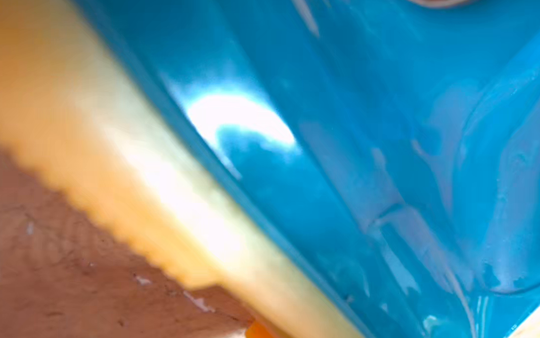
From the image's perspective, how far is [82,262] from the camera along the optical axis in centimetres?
11.3

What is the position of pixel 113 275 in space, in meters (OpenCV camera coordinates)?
(-0.046, 0.032, 0.115)

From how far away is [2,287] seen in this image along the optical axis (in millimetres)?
110

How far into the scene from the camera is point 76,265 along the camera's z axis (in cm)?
11.3

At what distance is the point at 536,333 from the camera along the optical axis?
0.163 metres

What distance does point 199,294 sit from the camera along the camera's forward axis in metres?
0.121

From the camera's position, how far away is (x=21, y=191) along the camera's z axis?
109 millimetres

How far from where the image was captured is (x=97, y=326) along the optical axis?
0.115 meters

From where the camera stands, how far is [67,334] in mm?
114

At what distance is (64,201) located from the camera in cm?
11.2
